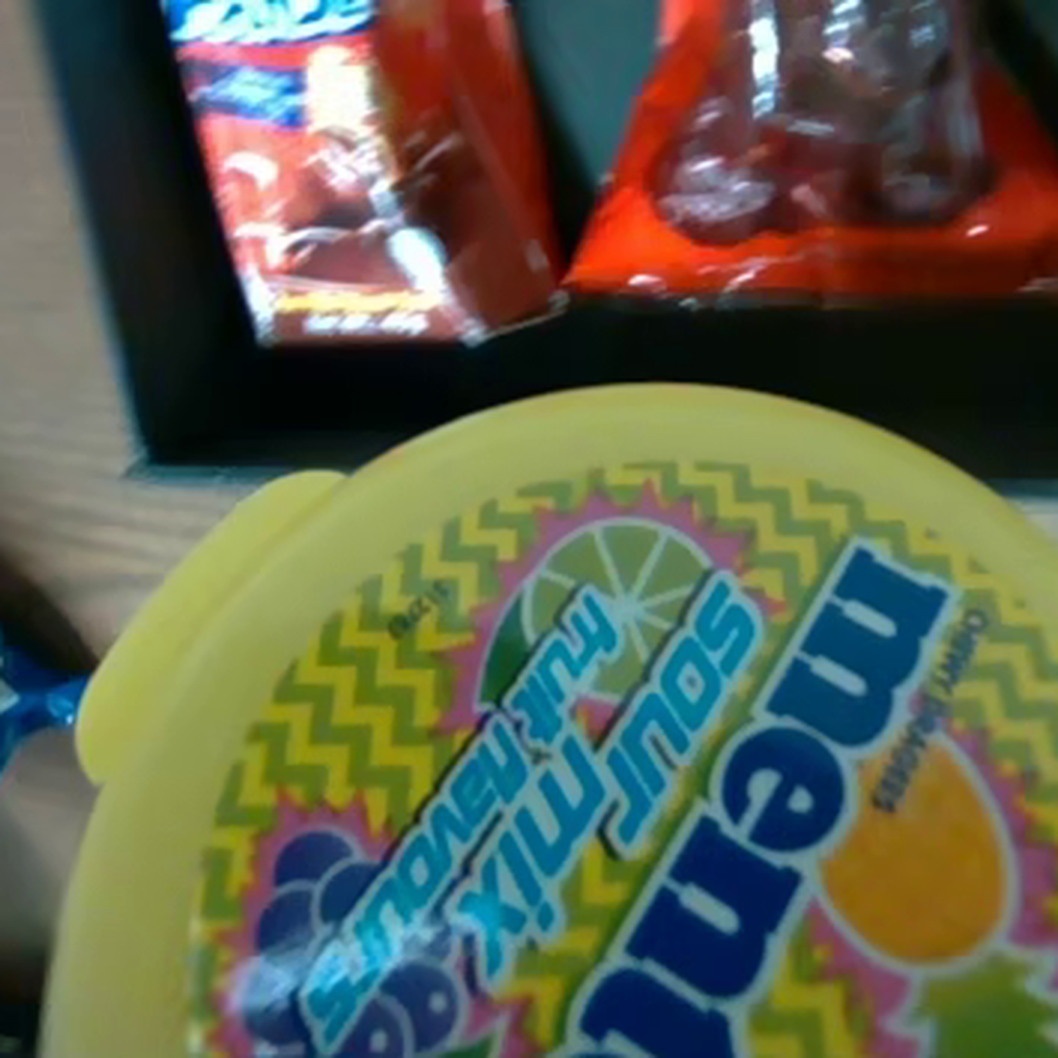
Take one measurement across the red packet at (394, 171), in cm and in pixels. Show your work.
True size ≈ 7.0 cm
Endpoints: (210, 171), (542, 171)
Size in pixels = 542 − 210 = 332 px
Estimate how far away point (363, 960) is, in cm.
5.1
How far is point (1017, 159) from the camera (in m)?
0.177
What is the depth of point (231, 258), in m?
0.218
